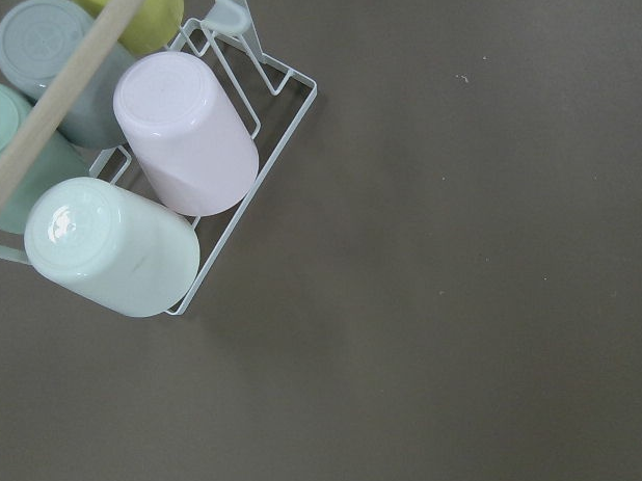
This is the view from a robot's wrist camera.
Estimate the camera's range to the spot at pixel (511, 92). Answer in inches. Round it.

It's 16 inches away.

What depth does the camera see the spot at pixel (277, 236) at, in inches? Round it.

Roughly 15 inches.

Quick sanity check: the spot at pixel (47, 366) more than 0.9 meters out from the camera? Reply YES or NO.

NO.

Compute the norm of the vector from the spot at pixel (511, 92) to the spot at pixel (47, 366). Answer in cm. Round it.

44 centimeters or so.

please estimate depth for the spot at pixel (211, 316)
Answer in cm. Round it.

It's 38 centimeters away.

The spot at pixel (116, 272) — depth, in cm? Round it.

Its depth is about 25 centimeters.

